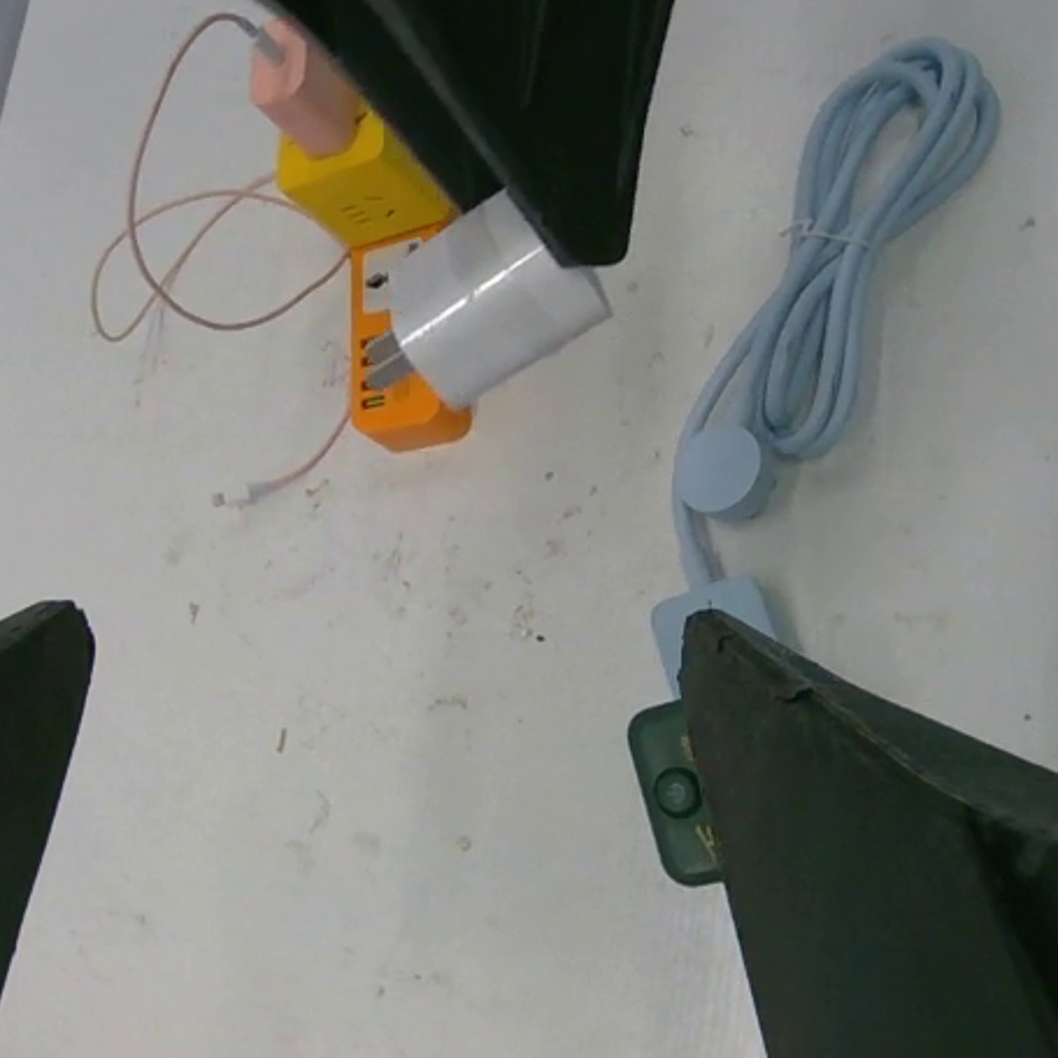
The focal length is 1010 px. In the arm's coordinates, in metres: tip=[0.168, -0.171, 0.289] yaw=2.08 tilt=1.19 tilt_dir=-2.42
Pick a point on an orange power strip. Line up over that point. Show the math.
Orange power strip: at (403, 417)
Where the gripper would land: (752, 720)
Error right in the image ~ -0.141 m
Error up in the image ~ 0.139 m
Image right, in the arm's axes = (cos(yaw), sin(yaw)) = (cos(2.08), sin(2.08)) = (-0.487, 0.873)
Image up, in the arm's axes = (-sin(yaw), cos(yaw)) = (-0.873, -0.487)
Move = error right * image right + error up * image up = -0.141 * (-0.487, 0.873) + 0.139 * (-0.873, -0.487) = (-0.053, -0.191) m
Target = tip + move = (0.168, -0.171) + (-0.053, -0.191) = (0.115, -0.362) m
Length of the move = sqrt((-0.053)**2 + (-0.191)**2) = 0.198 m
Already lined up (within 0.02 m)? 0.198 >= 0.02, so no
